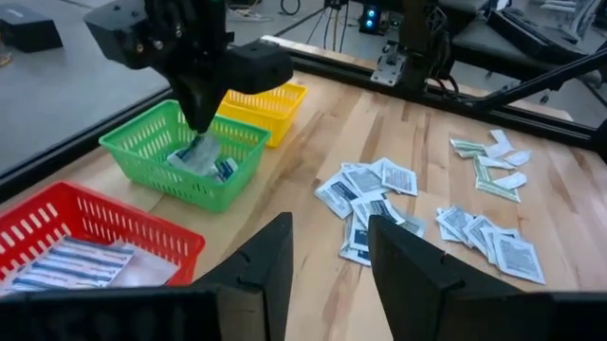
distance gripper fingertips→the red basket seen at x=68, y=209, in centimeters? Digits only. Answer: 27.7
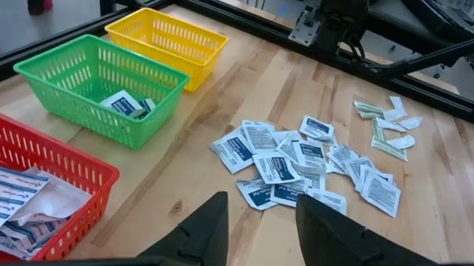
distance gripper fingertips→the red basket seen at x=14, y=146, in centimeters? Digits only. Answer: 25.7
